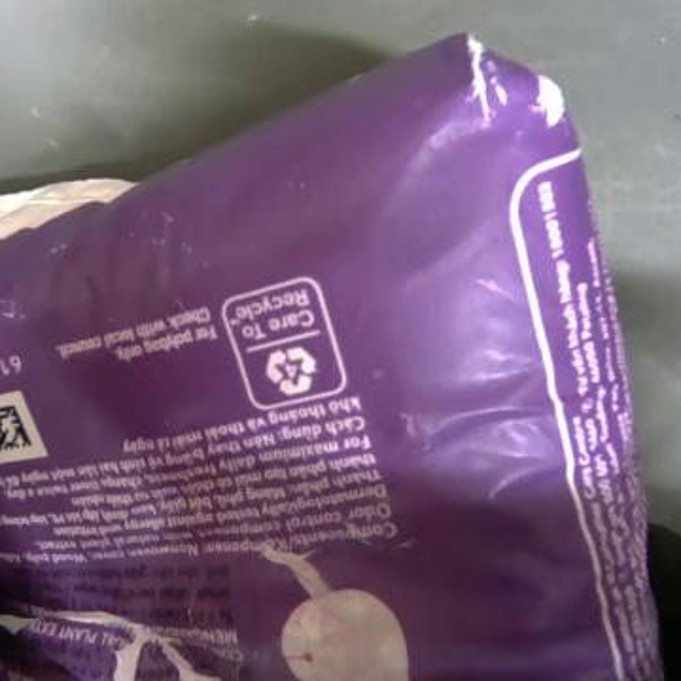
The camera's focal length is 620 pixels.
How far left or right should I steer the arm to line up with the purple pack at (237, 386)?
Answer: Maybe 0.004 m left.
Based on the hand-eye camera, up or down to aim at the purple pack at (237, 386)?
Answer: Go up.
